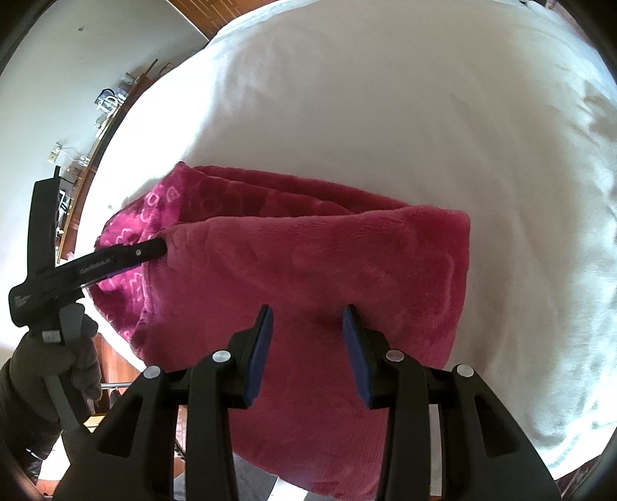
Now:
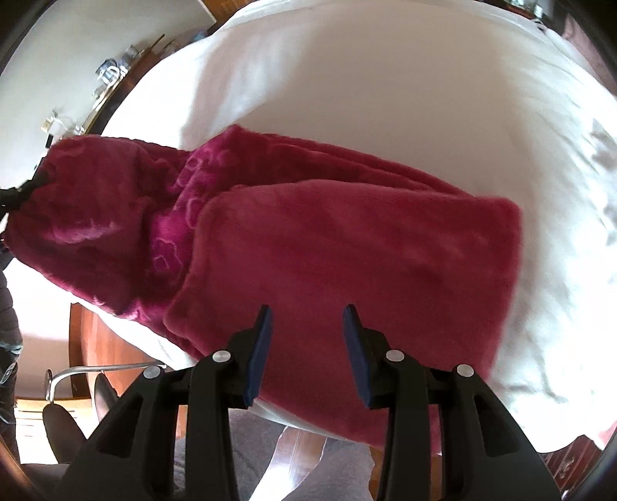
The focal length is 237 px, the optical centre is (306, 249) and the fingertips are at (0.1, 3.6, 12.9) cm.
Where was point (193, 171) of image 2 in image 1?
[152, 207]
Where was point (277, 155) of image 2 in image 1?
[205, 188]
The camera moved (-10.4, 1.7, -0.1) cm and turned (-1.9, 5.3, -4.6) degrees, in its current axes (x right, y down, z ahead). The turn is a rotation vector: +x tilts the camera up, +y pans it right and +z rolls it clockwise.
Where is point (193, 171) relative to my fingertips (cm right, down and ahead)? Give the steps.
In image 1: (152, 207)
Lens distortion: too large to triangulate
Depth by eye ≈ 25.5 cm
Right of the camera ≈ -13.9 cm
Down from the camera ≈ -9.6 cm
From the fingertips = (right, down, depth) − fingertips = (-13.9, -9.6, 25.5) − (0.1, 3.6, 12.9) = (-14.0, -13.2, 12.6) cm
Would closing now pinch that exact spot? no
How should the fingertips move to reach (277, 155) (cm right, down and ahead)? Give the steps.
In image 1: (205, 188)
Lens distortion: too large to triangulate
Depth by eye ≈ 22.2 cm
Right of the camera ≈ -2.9 cm
Down from the camera ≈ -9.4 cm
From the fingertips = (right, down, depth) − fingertips = (-2.9, -9.4, 22.2) − (0.1, 3.6, 12.9) = (-3.0, -13.0, 9.3) cm
Would closing now pinch that exact spot? no
